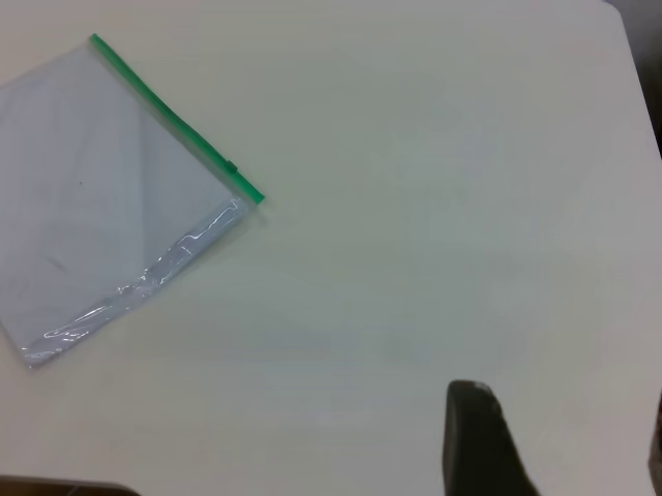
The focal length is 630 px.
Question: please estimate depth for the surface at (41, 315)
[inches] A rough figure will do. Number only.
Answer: 20

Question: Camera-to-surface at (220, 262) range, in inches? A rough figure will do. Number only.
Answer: 21

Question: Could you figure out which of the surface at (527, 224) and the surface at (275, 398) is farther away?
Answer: surface at (527, 224)

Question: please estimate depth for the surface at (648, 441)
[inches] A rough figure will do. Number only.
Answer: 18

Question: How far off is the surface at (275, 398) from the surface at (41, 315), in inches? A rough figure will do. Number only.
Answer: 8

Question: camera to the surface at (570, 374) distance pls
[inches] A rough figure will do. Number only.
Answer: 19

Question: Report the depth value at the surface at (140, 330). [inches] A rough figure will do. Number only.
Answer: 20

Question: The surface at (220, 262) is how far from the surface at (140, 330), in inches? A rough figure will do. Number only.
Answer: 3

